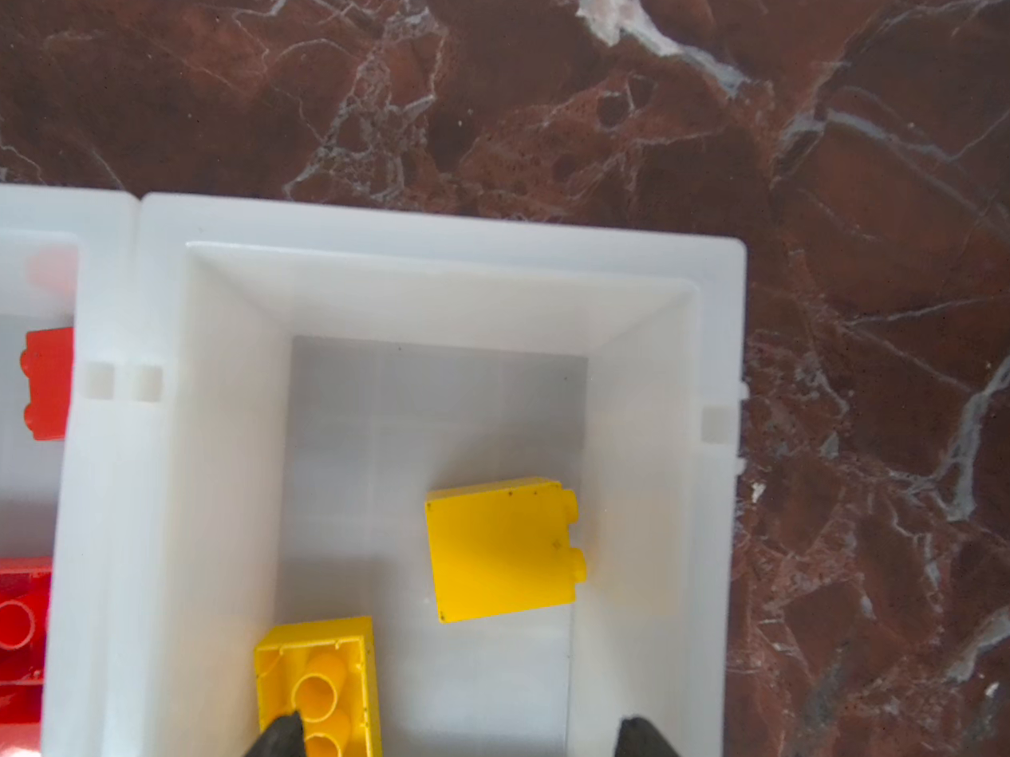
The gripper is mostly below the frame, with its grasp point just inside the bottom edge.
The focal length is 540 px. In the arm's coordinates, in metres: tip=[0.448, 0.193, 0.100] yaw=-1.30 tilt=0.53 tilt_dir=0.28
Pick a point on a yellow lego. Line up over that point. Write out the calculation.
Yellow lego: pixel (507, 564)
Going straight down, the gripper lands at: (448, 611)
Offset right in the image ≈ 0.016 m
Offset up in the image ≈ 0.019 m
Image right, in the arm's axes = (cos(yaw), sin(yaw)) = (cos(-1.30), sin(-1.30)) = (0.267, -0.964)
Image up, in the arm's axes = (-sin(yaw), cos(yaw)) = (0.964, 0.267)
Move = offset right × image right + offset up × image up = 0.016 × (0.267, -0.964) + 0.019 × (0.964, 0.267) = (0.023, -0.010) m
Target = tip + move = (0.448, 0.193) + (0.023, -0.010) = (0.471, 0.183) m
Length of the move = √(0.023² + (-0.010)²) = 0.025 m
Lined up before moving (within 0.02 m)? 0.025 ≥ 0.02, so no
